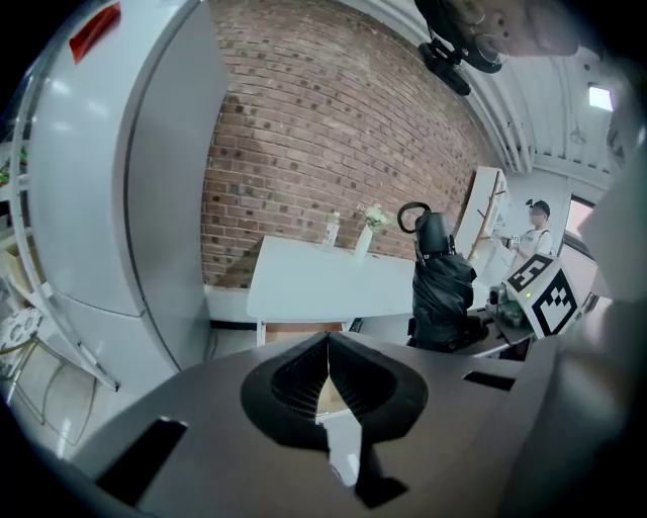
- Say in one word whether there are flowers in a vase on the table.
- Yes
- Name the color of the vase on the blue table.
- The table is white, and so is the vase.
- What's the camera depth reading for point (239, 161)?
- I'd estimate 61.8 cm.
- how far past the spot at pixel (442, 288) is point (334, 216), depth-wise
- Just about 64.1 cm.
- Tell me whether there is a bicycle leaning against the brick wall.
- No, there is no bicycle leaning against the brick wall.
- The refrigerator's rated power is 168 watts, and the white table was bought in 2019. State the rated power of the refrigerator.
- 168 watts
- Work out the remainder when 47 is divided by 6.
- The remainder is 5.
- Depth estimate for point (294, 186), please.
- I'd estimate 76.3 cm.
